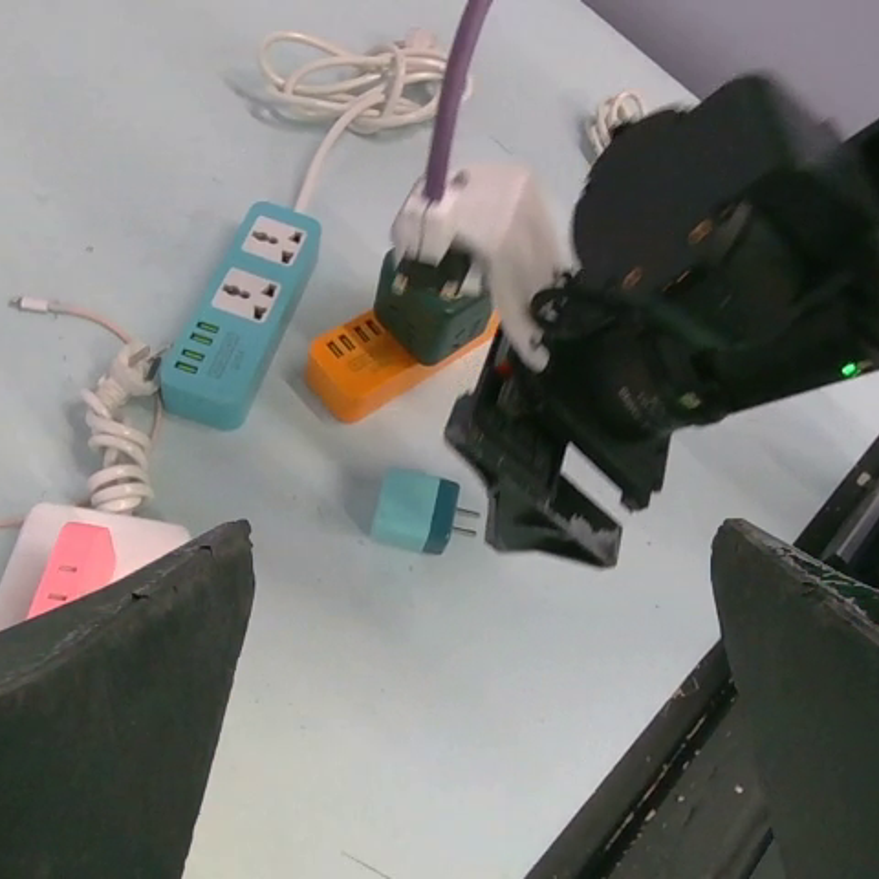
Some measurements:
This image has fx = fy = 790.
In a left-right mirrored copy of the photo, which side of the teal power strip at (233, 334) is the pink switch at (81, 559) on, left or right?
Right.

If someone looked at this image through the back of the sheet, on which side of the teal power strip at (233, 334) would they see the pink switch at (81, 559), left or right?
Right.

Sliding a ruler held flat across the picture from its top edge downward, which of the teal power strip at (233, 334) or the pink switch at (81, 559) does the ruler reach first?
The teal power strip.

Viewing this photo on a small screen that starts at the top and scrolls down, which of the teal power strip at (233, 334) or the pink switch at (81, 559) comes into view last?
The pink switch.

